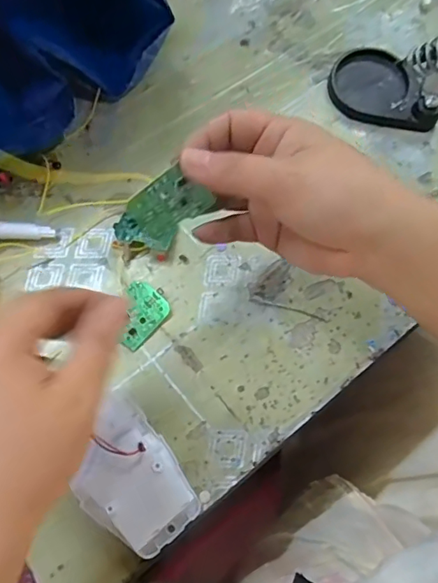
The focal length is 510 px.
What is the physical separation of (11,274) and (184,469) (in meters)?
0.19

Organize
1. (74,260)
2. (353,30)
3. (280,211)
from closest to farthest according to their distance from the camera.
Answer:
(280,211), (74,260), (353,30)

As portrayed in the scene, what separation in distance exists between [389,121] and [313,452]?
1.066ft

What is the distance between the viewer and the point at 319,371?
1.150 feet

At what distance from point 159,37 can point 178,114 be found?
5.7cm

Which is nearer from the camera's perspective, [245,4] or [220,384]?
[220,384]

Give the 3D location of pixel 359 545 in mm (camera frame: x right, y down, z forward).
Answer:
(100, 181, 352)

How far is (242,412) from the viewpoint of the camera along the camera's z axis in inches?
13.38

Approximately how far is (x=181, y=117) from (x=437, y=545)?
36.6 centimetres

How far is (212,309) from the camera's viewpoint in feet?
1.21

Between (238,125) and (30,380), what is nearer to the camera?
(30,380)

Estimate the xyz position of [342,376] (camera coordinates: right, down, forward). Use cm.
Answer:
(8.5, 6.0, 35.1)

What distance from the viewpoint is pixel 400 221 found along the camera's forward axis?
0.26 m

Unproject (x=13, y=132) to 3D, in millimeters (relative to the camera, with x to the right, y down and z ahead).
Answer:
(-161, -124, 404)

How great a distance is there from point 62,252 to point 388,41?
335mm

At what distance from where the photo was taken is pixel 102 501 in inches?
11.66

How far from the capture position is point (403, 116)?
0.43 metres

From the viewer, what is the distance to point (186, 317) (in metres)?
0.37

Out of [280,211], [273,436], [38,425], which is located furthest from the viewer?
[273,436]

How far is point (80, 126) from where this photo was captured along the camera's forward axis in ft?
1.39

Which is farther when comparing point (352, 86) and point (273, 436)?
point (352, 86)

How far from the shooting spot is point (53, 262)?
380mm

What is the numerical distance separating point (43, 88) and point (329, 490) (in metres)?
0.40
